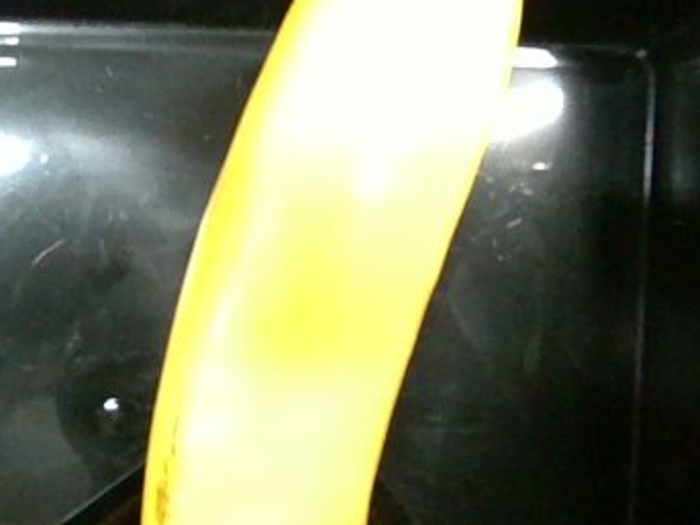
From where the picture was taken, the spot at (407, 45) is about 10.9 cm away.
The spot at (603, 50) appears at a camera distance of 22.5 cm.
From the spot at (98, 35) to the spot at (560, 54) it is 13.0 cm.
